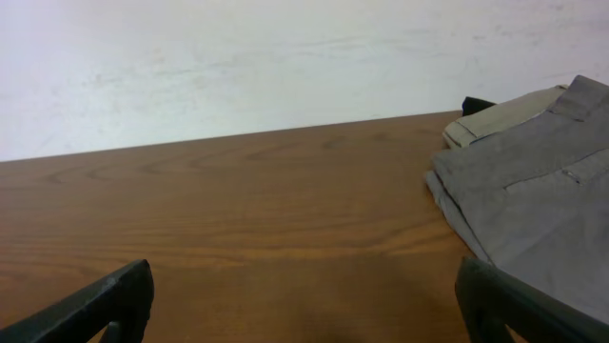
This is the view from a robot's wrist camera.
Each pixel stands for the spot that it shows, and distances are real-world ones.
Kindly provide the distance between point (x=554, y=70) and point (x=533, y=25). 9.7 centimetres
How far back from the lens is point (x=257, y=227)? 37.4 centimetres
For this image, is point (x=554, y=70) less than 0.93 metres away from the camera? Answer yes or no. Yes
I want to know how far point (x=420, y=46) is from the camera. 51.5 centimetres
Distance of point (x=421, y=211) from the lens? 35.7 centimetres
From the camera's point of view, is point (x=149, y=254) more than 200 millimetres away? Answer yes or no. Yes
